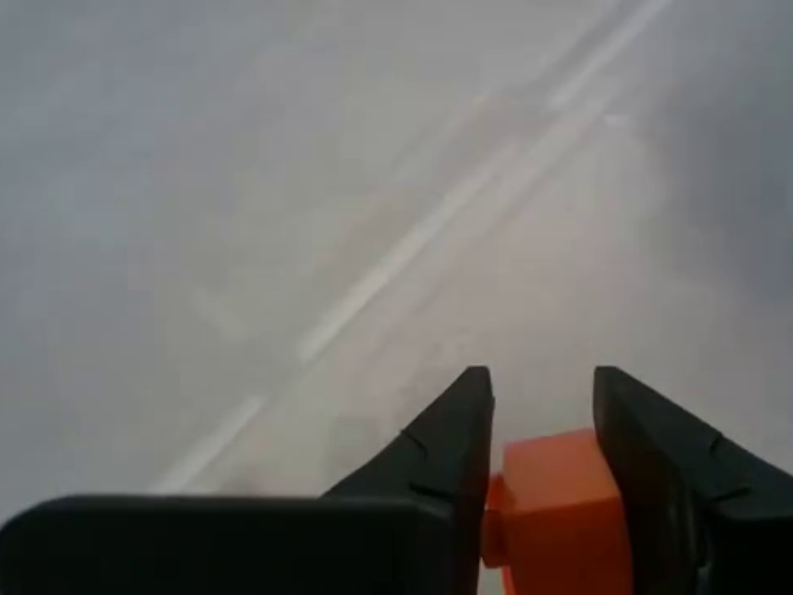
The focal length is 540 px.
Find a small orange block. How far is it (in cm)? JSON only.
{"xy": [554, 504], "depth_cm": 8.0}
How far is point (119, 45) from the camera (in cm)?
24.1
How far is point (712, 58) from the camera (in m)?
0.26
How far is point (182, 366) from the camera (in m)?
0.22
